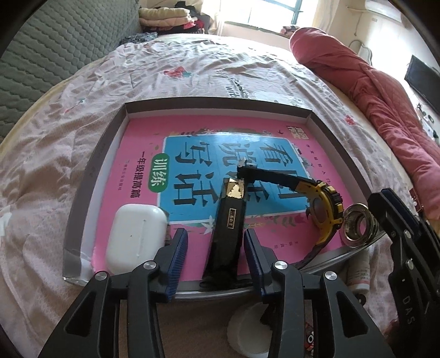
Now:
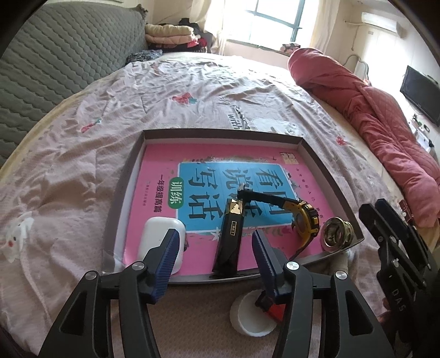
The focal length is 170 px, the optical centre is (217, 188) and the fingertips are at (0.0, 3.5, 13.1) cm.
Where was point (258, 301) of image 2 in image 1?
[263, 317]
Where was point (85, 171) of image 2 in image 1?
[60, 154]
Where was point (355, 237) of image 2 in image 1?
[378, 230]
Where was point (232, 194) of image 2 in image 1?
[230, 173]
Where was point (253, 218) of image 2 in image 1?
[258, 204]
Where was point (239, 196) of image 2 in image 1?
[239, 174]
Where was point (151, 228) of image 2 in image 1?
[121, 220]
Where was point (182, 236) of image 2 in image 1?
[161, 229]
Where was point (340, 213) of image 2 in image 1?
[360, 198]
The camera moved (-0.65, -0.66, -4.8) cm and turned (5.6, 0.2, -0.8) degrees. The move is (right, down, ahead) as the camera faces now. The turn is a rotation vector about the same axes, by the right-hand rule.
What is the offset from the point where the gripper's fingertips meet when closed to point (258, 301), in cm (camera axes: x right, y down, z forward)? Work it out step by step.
Match in image 1: (263, 317)
Lens distortion: too large to triangulate
Depth by eye ~ 12.8 cm
Right of the camera ~ 3.7 cm
Down from the camera ~ 10.3 cm
Offset = (right, down, depth) - fingertips = (3.7, 10.3, 12.8) - (0.0, 3.5, 13.1) = (3.7, 6.8, -0.3) cm
Would closing now pinch that exact spot? no
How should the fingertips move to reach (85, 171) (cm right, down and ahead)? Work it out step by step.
Match in image 1: (60, 154)
Lens distortion: too large to triangulate
Depth by eye ~ 20.2 cm
Right of the camera ~ -20.3 cm
Down from the camera ~ -2.7 cm
Offset = (right, down, depth) - fingertips = (-20.3, -2.7, 20.2) - (0.0, 3.5, 13.1) = (-20.3, -6.2, 7.1) cm
Would closing now pinch that exact spot? no
